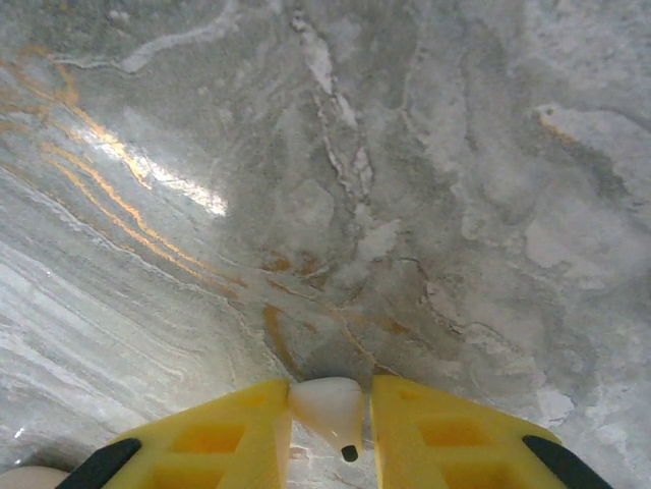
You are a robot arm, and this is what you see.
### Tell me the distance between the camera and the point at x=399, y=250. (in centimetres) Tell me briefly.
Maybe 7.4 cm.

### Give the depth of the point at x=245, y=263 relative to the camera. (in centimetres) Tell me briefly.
About 7.8 cm.

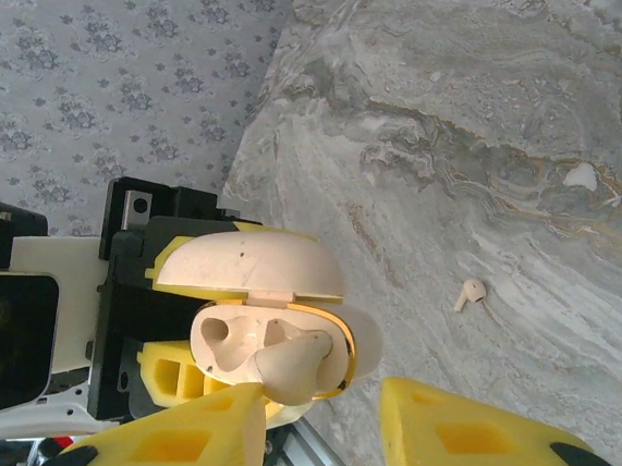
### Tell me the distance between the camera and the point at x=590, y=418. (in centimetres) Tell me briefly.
Maybe 24.5 cm.

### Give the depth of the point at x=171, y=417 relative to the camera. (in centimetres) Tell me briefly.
About 7.4 cm.

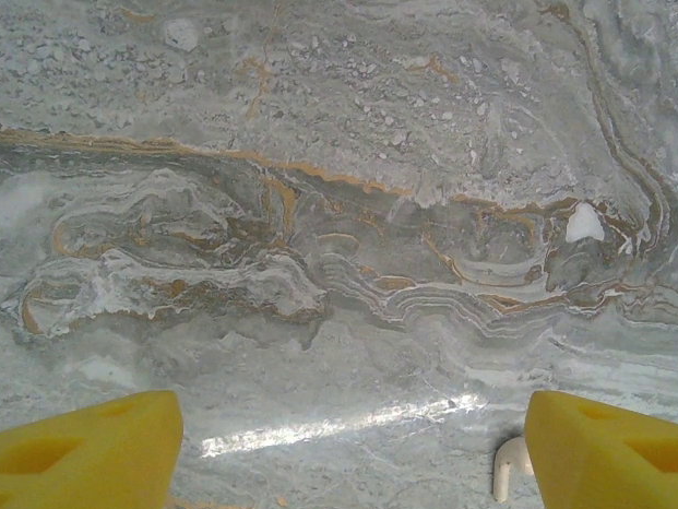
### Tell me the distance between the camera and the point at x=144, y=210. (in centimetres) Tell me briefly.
Maybe 14.4 cm.

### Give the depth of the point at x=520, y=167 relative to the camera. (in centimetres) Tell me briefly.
About 17.8 cm.

